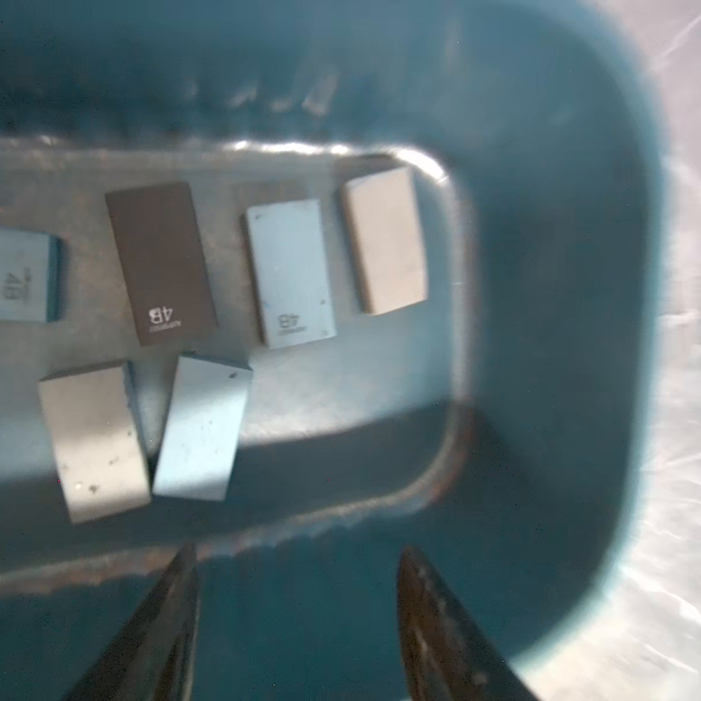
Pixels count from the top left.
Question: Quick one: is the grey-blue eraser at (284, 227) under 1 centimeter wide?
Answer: no

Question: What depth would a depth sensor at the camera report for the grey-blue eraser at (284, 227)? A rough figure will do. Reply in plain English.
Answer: Looking through the camera, the grey-blue eraser at (284, 227) is about 13 centimeters away.

